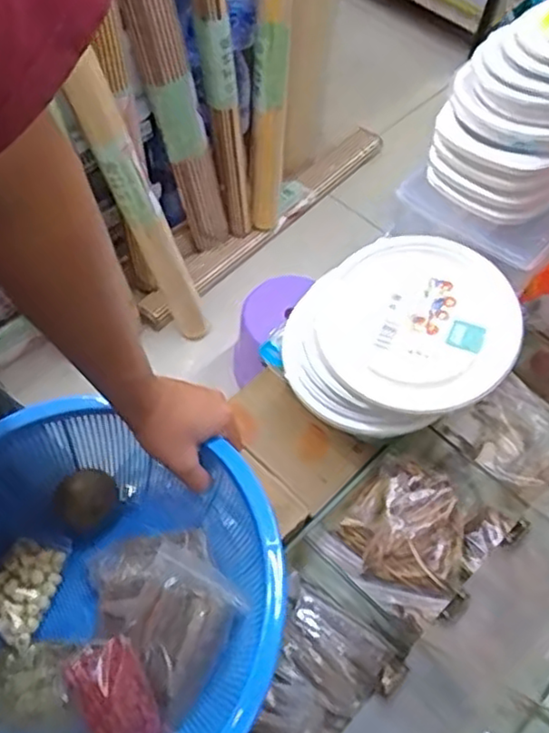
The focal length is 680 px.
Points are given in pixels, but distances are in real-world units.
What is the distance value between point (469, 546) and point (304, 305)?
0.327 m

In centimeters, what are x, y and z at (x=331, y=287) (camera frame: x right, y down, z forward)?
(6.7, -9.5, 80.9)

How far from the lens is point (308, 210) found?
6.085ft

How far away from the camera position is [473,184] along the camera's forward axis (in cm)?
75.1

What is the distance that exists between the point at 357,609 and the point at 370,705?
0.310 feet

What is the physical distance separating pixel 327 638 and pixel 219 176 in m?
1.199

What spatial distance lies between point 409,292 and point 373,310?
45 millimetres

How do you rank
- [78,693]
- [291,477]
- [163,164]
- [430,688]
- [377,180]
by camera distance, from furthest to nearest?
1. [377,180]
2. [163,164]
3. [291,477]
4. [430,688]
5. [78,693]

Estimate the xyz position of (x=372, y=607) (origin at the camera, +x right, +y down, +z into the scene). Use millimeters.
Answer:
(103, 255, 721)

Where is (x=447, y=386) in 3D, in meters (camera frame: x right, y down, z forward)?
(0.178, 0.020, 0.703)

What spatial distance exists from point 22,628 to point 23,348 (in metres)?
0.921

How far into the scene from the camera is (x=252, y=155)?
5.345ft

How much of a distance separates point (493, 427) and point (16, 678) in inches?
23.83

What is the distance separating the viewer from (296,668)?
697 millimetres

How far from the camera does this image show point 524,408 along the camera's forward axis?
881 mm

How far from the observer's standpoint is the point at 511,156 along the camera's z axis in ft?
2.317

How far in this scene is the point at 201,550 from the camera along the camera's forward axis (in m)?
0.642

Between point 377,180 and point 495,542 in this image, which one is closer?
point 495,542

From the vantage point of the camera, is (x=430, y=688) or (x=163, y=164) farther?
(x=163, y=164)

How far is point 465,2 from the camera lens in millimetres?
2034

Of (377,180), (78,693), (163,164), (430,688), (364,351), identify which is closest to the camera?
(78,693)

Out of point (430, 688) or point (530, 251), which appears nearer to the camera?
point (430, 688)

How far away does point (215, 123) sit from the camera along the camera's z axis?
4.931 feet
